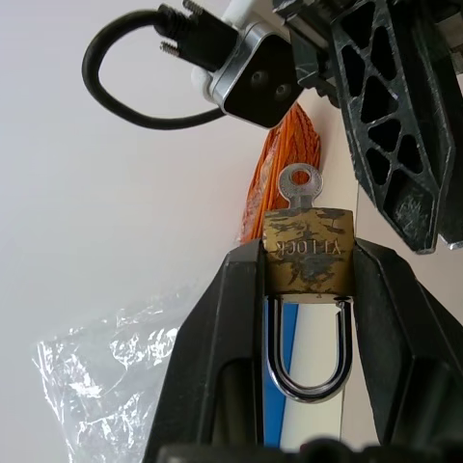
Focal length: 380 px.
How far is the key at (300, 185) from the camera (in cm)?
10.6
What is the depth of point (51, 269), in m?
0.63
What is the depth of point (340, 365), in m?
0.10
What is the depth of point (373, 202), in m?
0.11
